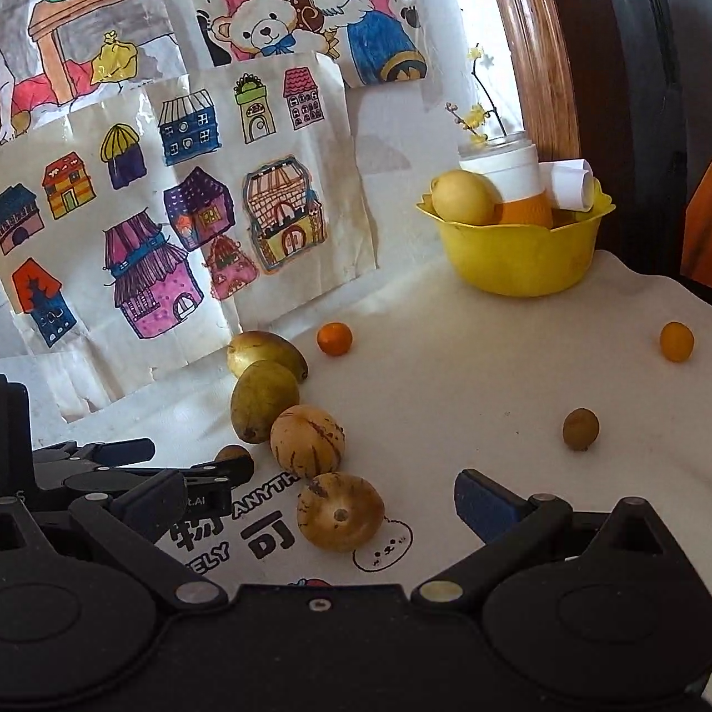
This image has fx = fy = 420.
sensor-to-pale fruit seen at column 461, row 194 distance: 324 mm.
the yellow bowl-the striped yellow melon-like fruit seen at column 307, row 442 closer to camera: The striped yellow melon-like fruit.
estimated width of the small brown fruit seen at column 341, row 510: 50 mm.
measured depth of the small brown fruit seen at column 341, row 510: 221 mm.
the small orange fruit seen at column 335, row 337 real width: 33 mm.
